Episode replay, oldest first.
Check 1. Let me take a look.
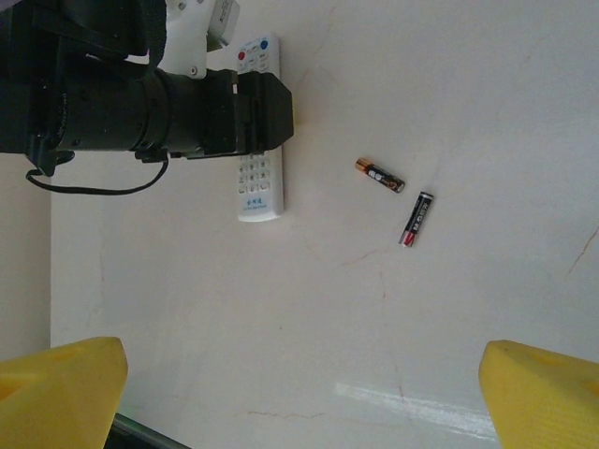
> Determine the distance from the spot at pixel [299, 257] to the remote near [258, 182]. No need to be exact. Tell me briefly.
That's roughly 8 centimeters.
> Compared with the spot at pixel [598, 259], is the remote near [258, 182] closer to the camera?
no
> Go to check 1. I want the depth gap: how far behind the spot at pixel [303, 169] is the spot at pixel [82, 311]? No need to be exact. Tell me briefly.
Depth difference is 26 centimeters.
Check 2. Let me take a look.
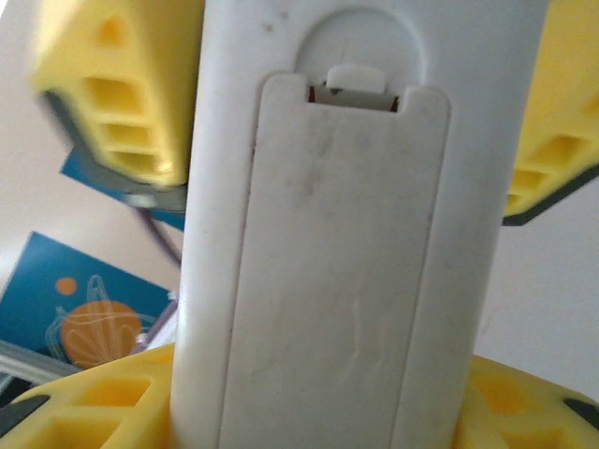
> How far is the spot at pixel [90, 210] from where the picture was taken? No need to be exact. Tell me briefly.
About 50 centimeters.
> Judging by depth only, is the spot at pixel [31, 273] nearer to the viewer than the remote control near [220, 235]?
no
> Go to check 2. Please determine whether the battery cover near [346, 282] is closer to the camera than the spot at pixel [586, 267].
yes
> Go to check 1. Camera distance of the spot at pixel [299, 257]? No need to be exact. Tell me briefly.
About 34 centimeters.
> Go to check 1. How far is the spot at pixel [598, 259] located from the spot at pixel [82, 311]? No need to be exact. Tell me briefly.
Close to 67 centimeters.
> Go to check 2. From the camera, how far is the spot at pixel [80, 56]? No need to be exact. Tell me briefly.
Close to 6 centimeters.
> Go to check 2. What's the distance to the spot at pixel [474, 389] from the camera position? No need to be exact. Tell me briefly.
The camera is 7 centimeters from the spot at pixel [474, 389].
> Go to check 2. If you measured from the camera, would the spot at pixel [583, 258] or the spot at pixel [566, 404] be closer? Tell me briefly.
The closer one is the spot at pixel [566, 404].
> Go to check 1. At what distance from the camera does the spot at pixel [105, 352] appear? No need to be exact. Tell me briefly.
It's about 8 centimeters away.
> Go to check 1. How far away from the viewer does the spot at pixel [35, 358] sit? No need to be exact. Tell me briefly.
Maybe 8 centimeters.
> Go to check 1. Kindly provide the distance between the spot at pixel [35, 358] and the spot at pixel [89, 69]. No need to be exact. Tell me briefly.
Estimated: 17 centimeters.
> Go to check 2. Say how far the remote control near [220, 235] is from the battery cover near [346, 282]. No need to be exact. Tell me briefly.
2 centimeters
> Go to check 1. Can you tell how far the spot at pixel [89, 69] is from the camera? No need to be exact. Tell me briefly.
Maybe 20 centimeters.
